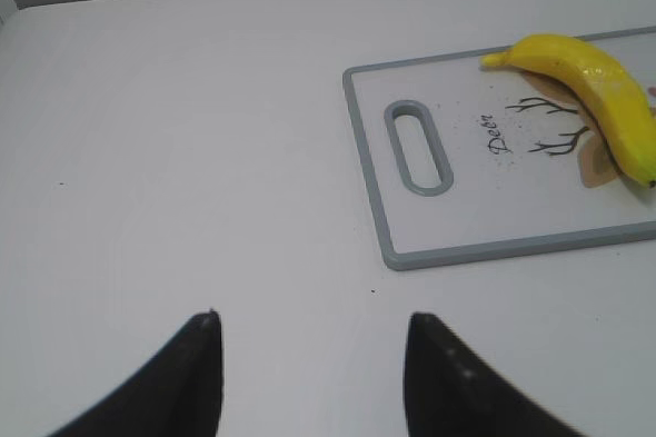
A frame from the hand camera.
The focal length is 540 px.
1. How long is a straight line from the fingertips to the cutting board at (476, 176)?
341 millimetres
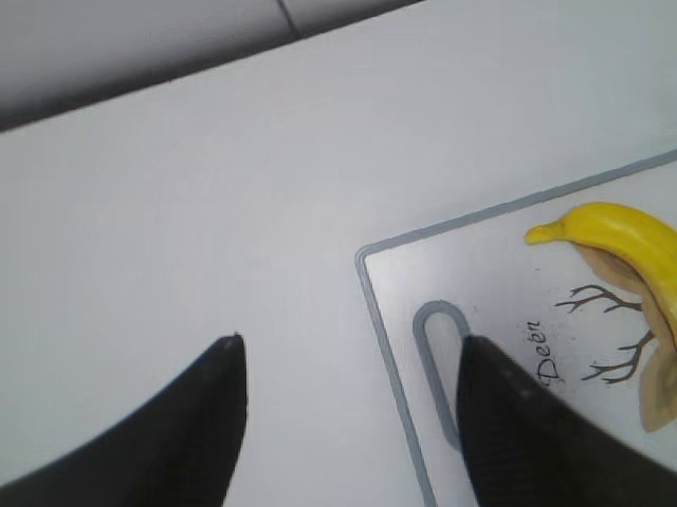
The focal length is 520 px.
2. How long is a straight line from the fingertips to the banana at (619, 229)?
299 millimetres
